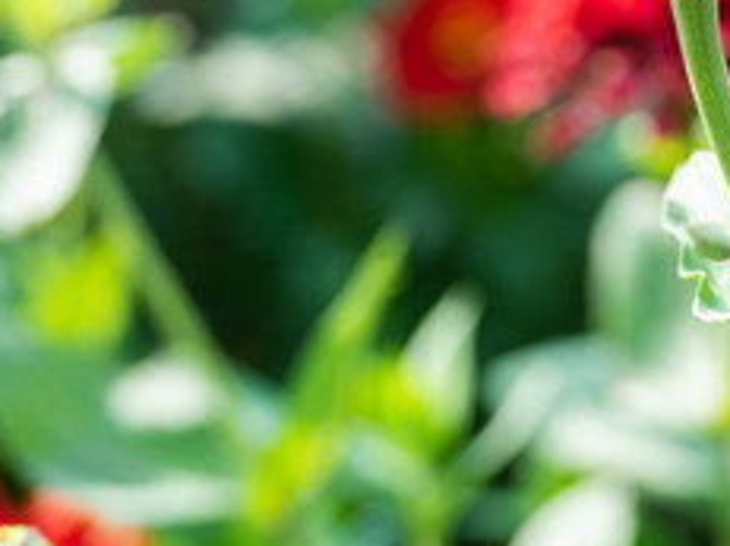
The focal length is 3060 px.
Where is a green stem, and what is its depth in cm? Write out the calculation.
Location: (169, 298)
Edges: (96, 156), (251, 456)
Size in pixels = √((251 - 96)² + (456 - 156)²) = 338 px
True size ≈ 7.2 cm
Distance = focal length · true size / size in pixels = 3060 · 7.2 / 338 = 65.2 cm
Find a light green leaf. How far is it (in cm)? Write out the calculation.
Location: (327, 386)
Edges: (270, 522), (393, 235)
Size in pixels = √((393 - 270)² + (522 - 235)²) = 312 px
True size ≈ 6.6 cm
Distance = focal length · true size / size in pixels = 3060 · 6.6 / 312 = 64.7 cm
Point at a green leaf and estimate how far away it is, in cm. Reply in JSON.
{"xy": [96, 421], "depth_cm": 68.0}
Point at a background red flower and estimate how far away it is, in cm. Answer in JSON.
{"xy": [630, 29], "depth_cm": 64.9}
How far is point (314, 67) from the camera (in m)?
0.888
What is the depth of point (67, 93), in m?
0.651
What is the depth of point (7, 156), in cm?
64.4
